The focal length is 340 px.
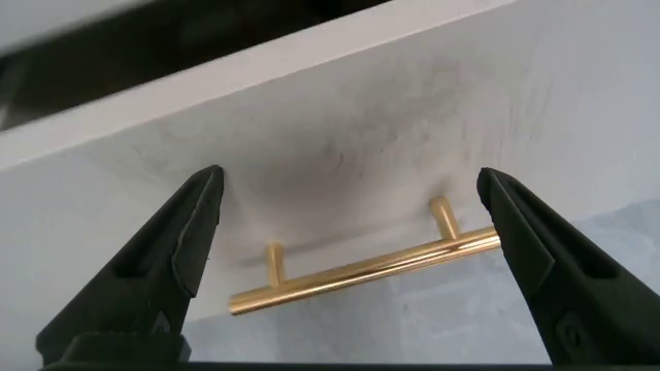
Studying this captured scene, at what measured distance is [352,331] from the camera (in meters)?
0.601

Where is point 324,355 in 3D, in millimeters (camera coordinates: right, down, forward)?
(-7, 301, 585)

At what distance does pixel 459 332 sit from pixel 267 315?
352 mm

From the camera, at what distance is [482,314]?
1.848 feet

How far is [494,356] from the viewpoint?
0.523 m

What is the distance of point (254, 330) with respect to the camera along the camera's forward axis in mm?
649

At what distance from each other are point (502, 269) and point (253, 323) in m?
0.476

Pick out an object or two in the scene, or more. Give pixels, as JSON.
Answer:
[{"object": "handle", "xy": [367, 270]}]

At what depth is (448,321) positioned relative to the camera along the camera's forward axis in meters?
0.571

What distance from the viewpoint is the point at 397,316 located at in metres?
0.593

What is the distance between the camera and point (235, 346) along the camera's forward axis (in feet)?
2.114

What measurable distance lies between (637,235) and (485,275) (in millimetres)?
260

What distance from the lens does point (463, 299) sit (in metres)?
0.581

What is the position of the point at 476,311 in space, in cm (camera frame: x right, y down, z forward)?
(25.3, 21.8, 56.6)

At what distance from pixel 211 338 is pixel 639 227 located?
2.633 ft
